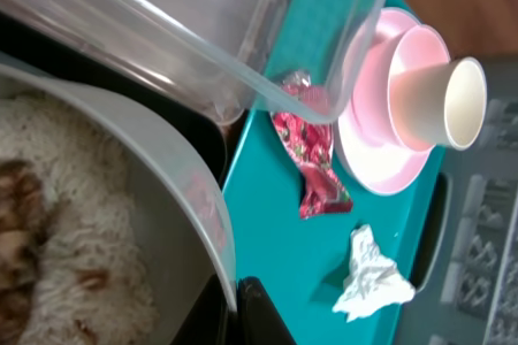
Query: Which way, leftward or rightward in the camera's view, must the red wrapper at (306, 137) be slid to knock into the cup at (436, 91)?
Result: Rightward.
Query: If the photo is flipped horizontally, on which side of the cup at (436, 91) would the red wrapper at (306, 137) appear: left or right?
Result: Right.
